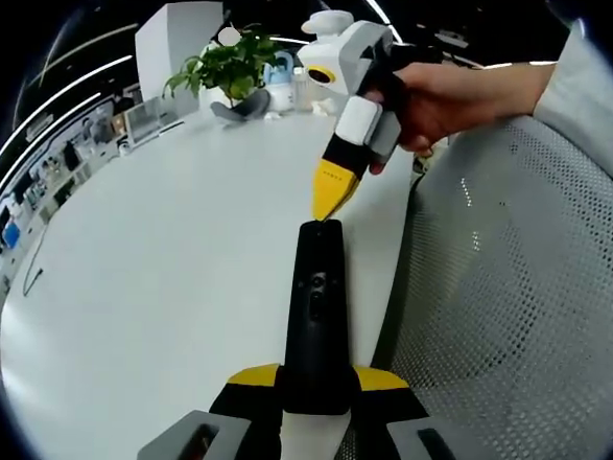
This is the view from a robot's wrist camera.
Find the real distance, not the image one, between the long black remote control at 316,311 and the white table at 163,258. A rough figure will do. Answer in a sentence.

It's about 17 centimetres.

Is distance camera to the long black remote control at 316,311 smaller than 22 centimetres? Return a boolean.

true

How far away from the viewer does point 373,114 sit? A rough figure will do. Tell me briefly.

Around 12 centimetres.

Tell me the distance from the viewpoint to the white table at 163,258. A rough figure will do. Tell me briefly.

19 centimetres, roughly.

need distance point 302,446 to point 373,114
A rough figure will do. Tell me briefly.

Around 20 centimetres.

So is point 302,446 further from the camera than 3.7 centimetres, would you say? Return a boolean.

true

